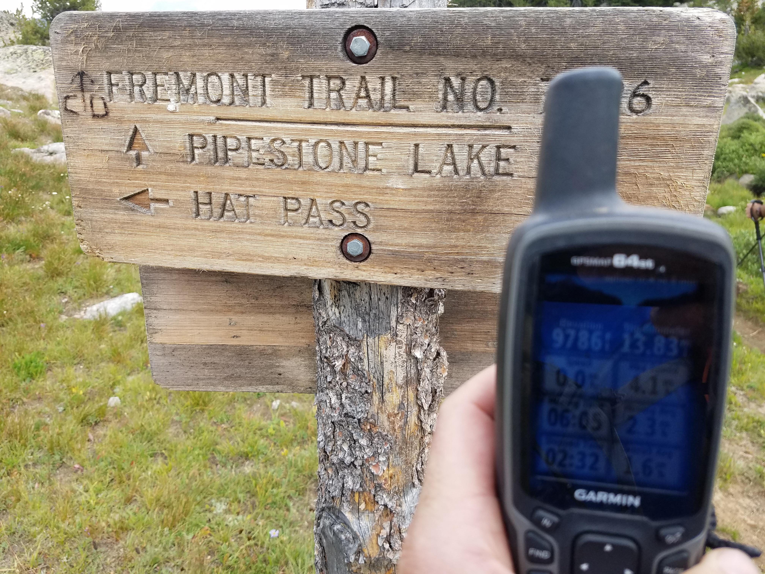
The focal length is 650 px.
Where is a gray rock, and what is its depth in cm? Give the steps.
Position in the image: (110, 306)
Endpoints: (75, 317), (141, 297)
Apparent size = sqrt((141 - 75)**2 + (317 - 297)**2) = 69 px
Physical size ~ 17.8 cm
Depth = focal length * physical size / apparent size = 650 * 17.8 / 69 = 167.7 cm
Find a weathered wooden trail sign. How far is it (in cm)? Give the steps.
Position in the image: (363, 132)
Endpoints: (69, 151), (721, 105)
Apparent size = sqrt((721 - 69)**2 + (151 - 105)**2) = 654 px
Physical size ~ 61.5 cm
Depth = focal length * physical size / apparent size = 650 * 61.5 / 654 = 61.1 cm
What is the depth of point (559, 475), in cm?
46.3
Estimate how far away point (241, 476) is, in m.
1.146
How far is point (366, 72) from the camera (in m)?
0.585
